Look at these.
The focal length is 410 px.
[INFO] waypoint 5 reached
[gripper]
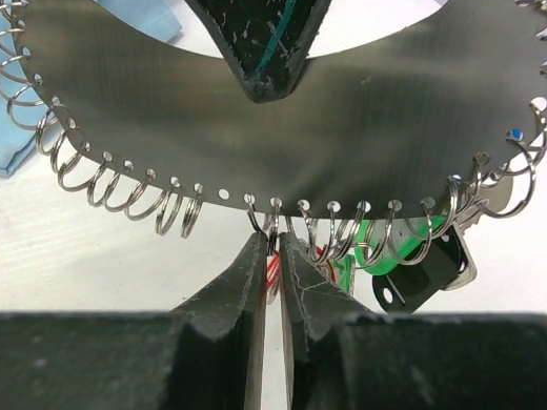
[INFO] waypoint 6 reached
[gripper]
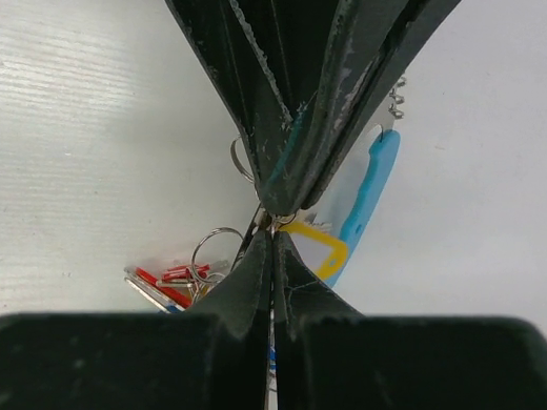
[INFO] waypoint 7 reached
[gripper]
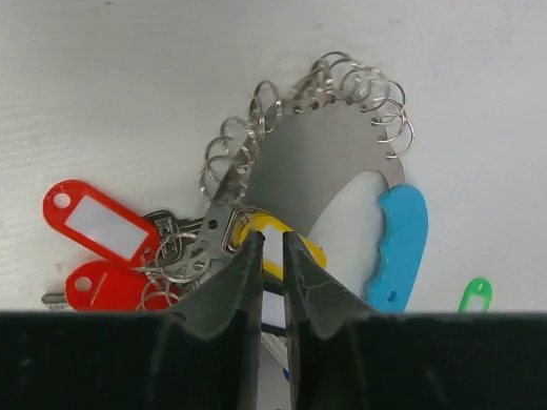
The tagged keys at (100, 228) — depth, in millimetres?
approximately 168 mm
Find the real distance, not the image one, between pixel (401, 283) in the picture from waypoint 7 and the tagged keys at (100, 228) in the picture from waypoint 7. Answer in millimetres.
approximately 152 mm
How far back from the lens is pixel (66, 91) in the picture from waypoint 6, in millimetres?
approximately 202 mm
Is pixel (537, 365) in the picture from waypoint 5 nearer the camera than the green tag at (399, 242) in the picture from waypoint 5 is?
yep
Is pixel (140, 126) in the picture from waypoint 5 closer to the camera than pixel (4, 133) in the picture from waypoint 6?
yep
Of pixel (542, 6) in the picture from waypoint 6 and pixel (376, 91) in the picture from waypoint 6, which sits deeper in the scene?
pixel (542, 6) in the picture from waypoint 6
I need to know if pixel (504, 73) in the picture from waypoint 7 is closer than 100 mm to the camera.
nope
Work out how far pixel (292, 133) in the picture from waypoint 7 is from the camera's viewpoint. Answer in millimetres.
approximately 192 mm
